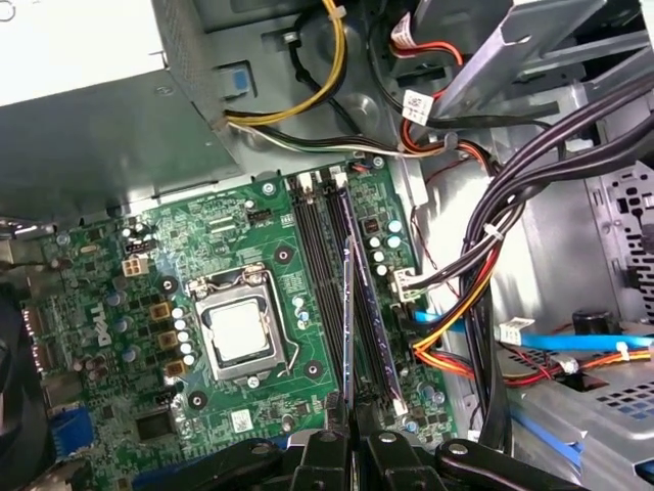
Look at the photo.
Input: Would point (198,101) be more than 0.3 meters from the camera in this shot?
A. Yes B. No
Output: B. No
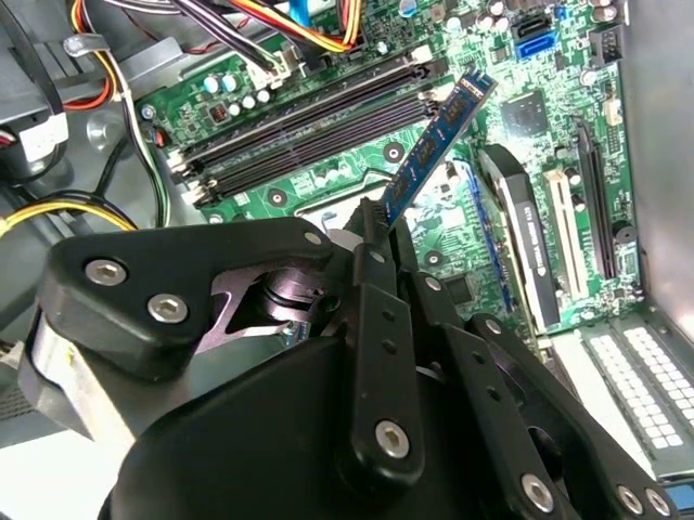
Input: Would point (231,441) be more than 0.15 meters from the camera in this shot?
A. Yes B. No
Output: B. No
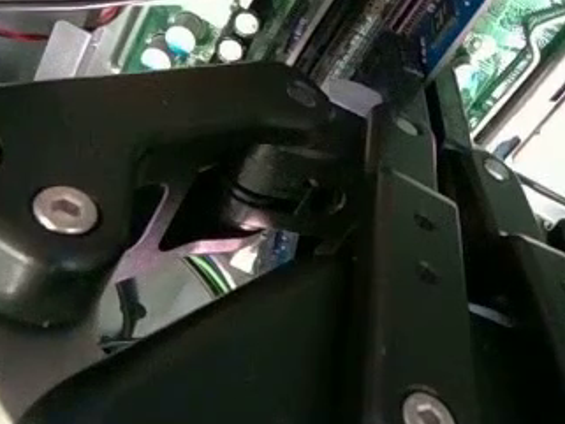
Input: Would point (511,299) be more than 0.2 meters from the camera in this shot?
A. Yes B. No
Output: B. No
